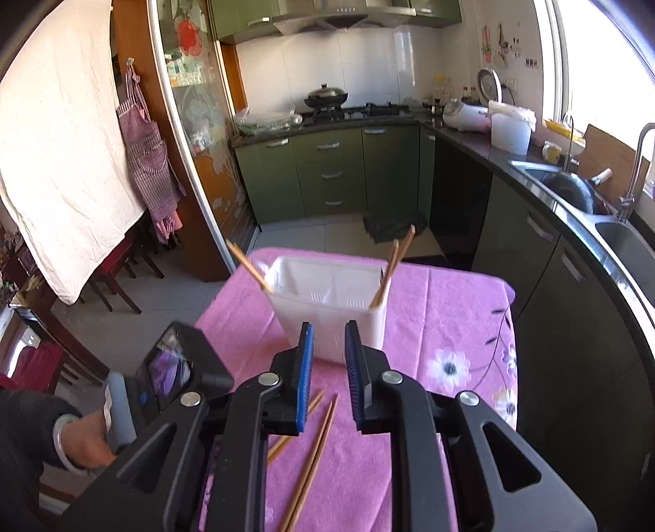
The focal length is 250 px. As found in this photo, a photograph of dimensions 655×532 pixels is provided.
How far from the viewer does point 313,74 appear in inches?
61.89

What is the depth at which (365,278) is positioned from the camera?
0.957 ft

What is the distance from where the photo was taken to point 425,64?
144.4 cm

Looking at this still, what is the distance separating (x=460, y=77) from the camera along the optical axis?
125.2cm

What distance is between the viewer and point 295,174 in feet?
5.480

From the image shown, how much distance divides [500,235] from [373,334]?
80.8cm

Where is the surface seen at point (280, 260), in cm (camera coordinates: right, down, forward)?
(-5.7, -1.3, 31.8)

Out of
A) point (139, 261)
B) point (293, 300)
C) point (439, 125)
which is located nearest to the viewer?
point (293, 300)

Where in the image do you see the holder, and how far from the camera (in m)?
(328, 303), 0.256 m

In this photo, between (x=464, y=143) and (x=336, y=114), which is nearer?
(x=464, y=143)

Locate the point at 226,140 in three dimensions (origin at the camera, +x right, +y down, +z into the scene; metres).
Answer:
(-0.673, -0.886, 1.467)

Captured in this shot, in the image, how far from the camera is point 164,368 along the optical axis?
156 mm

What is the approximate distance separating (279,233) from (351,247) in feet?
2.043

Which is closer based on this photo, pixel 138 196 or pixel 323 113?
pixel 138 196

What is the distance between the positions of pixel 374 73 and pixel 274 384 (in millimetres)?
2240

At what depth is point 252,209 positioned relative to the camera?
1.918 meters

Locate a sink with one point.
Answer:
(622,242)

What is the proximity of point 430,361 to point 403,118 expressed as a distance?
1.608 meters

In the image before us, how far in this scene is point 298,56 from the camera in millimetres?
1459
